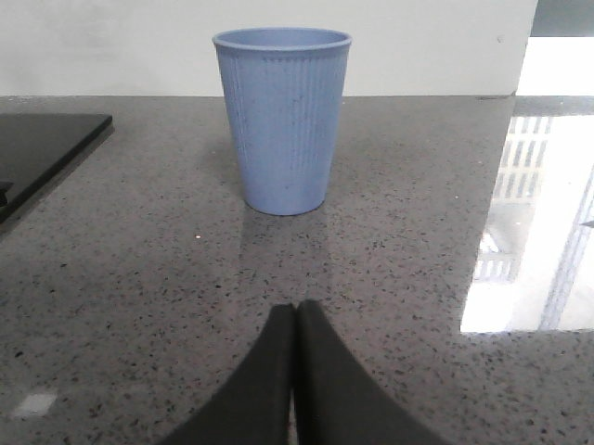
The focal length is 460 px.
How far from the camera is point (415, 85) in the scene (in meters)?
0.56

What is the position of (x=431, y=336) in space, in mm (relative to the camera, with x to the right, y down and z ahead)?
(61, 56, 205)

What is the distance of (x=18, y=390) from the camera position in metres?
0.18

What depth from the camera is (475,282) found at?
0.24m

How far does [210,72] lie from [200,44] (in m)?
0.03

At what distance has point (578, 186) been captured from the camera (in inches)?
13.59

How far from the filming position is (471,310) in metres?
0.22

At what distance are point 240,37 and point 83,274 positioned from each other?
0.17 m

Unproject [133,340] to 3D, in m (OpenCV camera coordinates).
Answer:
(-0.070, 0.056, 0.200)

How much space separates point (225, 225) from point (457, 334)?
0.15 metres

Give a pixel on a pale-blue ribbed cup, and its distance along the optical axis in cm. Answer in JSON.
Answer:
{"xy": [283, 121], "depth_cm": 25.6}

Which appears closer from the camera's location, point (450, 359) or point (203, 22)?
point (450, 359)

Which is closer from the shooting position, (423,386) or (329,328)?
(329,328)

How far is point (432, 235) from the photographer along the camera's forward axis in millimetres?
281

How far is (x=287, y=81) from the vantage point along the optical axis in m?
0.24

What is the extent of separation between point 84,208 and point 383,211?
0.653ft

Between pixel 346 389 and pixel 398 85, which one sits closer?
pixel 346 389

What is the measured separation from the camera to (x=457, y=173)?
363 millimetres
